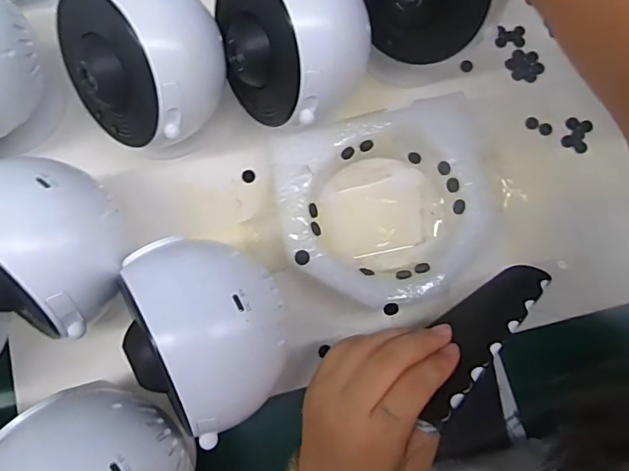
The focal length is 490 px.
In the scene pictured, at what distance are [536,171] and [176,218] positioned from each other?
280 mm

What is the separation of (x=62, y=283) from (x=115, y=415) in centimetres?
7.5

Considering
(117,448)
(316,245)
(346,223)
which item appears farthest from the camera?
(346,223)

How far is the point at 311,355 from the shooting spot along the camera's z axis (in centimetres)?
34.8

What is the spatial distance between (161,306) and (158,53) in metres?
0.142

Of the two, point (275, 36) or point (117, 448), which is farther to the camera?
point (275, 36)

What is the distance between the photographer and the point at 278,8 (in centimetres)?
27.1

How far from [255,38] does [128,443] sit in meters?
0.238

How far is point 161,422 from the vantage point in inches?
10.66

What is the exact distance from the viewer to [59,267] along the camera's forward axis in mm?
258

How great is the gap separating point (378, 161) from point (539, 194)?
0.414 feet

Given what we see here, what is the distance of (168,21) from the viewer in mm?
282

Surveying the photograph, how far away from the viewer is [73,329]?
27.6 cm

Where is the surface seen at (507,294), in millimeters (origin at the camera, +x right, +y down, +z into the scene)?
(124, 38, 315)

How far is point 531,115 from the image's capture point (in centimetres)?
39.0

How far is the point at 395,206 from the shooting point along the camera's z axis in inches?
14.90

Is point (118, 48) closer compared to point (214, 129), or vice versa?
point (118, 48)

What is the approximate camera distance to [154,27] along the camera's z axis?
10.83 inches

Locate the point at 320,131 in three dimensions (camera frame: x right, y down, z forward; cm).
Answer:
(0.4, -7.5, 35.0)

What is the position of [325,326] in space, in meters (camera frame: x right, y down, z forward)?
(0.008, 0.066, 0.353)

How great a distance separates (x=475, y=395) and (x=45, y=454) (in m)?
0.270

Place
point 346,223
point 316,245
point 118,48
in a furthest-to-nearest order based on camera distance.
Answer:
point 346,223 > point 316,245 > point 118,48

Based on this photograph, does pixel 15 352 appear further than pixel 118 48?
Yes
